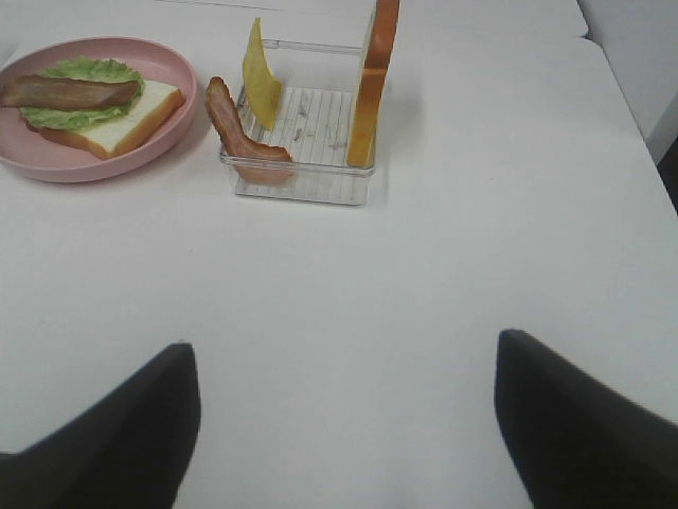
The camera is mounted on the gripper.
- Measure the sideways offset of the bread located at column 117, row 137 from the jaws. Answer in a sentence.
- The left-right offset of the bread located at column 117, row 137 with respect to the end effector is 19.3 cm to the left.
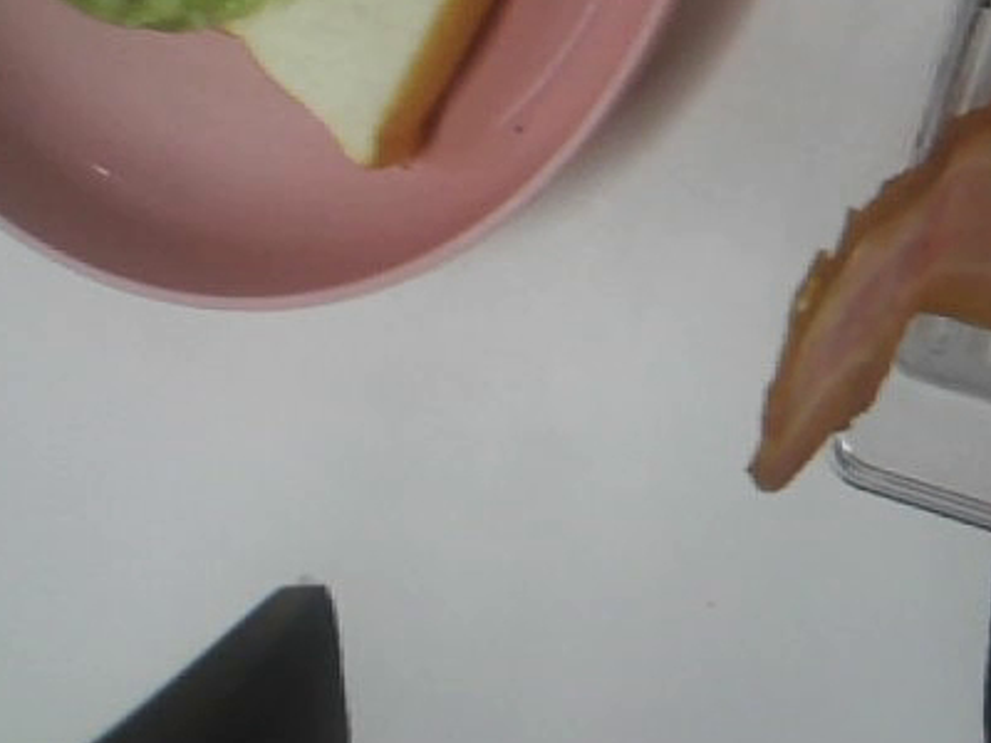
- Measure the sideways offset of the bread located at column 362, row 40 from the jaws. Answer in a sentence.
- The left-right offset of the bread located at column 362, row 40 with respect to the end effector is 5.1 cm to the left.
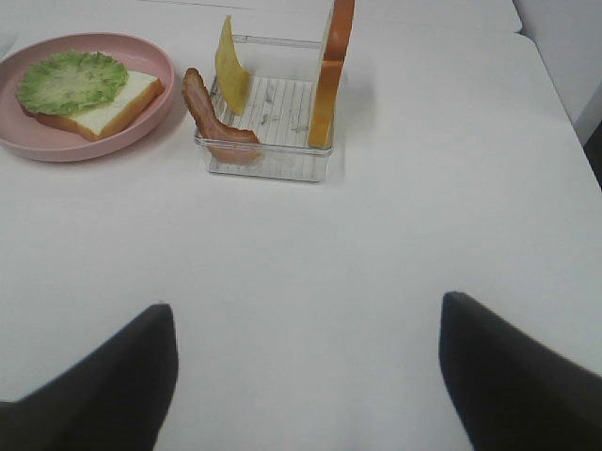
- Measure the sideways offset of the bread located at column 103, row 121 from the jaws. Answer in a sentence.
- The left-right offset of the bread located at column 103, row 121 with respect to the end effector is 19.2 cm to the left.
